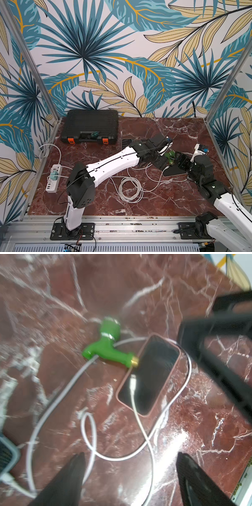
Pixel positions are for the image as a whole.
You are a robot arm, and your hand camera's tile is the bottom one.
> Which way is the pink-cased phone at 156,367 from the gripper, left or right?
Right
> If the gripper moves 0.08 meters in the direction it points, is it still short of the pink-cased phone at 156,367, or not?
Yep
